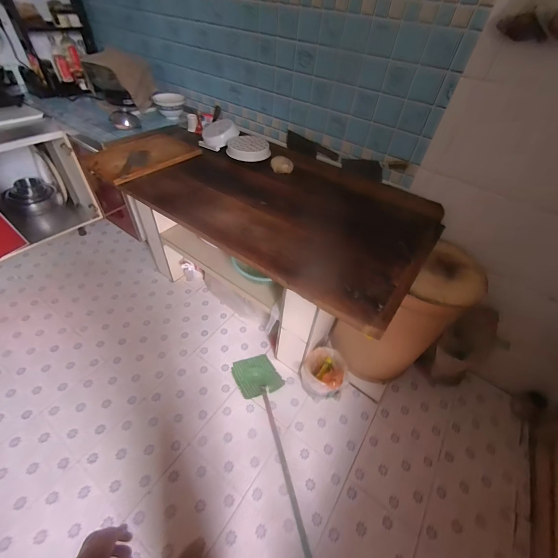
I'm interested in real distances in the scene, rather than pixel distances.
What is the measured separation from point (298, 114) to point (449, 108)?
614 mm

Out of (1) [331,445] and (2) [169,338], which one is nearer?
(1) [331,445]

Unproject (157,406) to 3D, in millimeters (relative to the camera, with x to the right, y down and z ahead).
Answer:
(-525, 551, 1186)

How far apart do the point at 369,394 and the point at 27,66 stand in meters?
2.748

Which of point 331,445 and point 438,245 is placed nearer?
point 438,245

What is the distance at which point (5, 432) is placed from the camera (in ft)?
3.552

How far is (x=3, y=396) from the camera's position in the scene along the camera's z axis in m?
1.167

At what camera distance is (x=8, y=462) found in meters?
1.037

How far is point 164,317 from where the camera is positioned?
4.841ft

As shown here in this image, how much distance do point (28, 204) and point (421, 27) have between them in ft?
7.772

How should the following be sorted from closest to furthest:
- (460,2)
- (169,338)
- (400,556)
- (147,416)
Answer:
(460,2)
(400,556)
(147,416)
(169,338)

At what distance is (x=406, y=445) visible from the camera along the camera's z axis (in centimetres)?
117.4

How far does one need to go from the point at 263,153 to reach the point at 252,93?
321 millimetres

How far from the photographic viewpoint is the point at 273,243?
2.918 feet

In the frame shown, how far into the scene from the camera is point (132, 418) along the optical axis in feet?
3.785

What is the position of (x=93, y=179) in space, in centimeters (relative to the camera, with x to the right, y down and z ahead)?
(-122.1, -65.7, 180.1)

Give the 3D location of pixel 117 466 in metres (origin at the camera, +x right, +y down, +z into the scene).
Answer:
(-0.616, 0.714, 1.041)

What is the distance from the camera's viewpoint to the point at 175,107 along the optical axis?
1596mm

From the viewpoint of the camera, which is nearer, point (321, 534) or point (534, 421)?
point (321, 534)

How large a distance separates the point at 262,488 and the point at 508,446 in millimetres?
1071

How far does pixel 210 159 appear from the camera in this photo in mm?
1285

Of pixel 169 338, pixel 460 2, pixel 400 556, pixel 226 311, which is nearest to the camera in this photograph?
pixel 460 2

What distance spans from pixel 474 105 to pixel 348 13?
0.542 metres
